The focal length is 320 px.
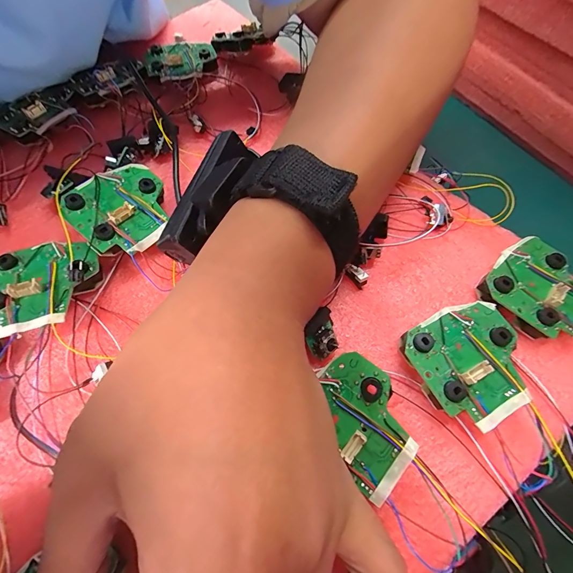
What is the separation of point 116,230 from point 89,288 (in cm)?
3.5

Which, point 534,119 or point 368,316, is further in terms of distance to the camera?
point 534,119

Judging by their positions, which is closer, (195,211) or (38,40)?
(195,211)

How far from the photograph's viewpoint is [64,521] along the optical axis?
0.10m

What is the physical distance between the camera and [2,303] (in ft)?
0.52

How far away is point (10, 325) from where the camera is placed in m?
0.15

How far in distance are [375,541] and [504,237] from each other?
0.18 metres

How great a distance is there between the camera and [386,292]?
7.19 inches

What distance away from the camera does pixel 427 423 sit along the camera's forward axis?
15.4cm

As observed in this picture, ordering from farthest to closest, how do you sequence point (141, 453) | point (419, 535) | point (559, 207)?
1. point (559, 207)
2. point (419, 535)
3. point (141, 453)

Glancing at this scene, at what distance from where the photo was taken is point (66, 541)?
98mm

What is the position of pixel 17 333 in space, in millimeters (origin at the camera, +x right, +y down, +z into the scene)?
(-126, 22, 152)

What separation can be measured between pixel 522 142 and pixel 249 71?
0.26m

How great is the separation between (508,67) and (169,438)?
14.94 inches

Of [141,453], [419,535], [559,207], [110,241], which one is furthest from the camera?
[559,207]

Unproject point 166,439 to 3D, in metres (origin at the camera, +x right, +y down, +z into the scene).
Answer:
(-0.032, 0.040, 0.086)

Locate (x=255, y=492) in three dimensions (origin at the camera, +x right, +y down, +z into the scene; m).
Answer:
(-0.008, 0.052, 0.082)

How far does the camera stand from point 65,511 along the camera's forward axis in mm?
97

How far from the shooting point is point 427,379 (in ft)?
0.50

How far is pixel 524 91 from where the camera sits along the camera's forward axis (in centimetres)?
28.0

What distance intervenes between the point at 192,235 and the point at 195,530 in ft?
0.39

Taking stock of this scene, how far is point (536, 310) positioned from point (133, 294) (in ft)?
0.70

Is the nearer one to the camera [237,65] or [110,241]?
[110,241]
